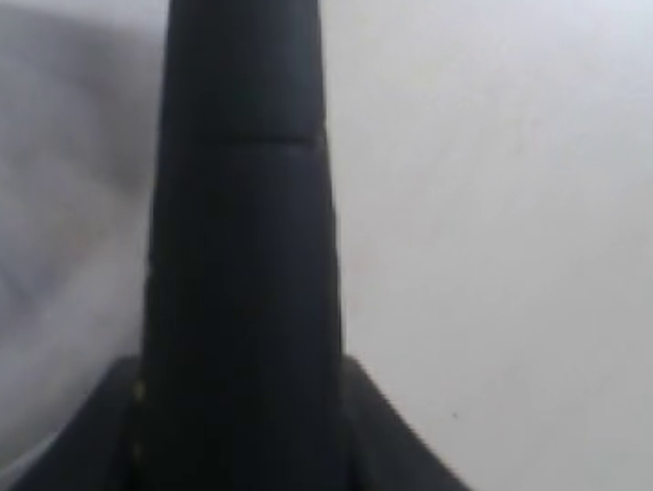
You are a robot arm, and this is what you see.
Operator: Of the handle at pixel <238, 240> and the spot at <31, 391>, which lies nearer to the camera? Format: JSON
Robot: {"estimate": "handle at pixel <238, 240>"}
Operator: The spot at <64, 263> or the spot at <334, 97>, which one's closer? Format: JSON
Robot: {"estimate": "spot at <64, 263>"}
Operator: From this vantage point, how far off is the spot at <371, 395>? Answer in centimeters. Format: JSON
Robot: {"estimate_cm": 9.8}
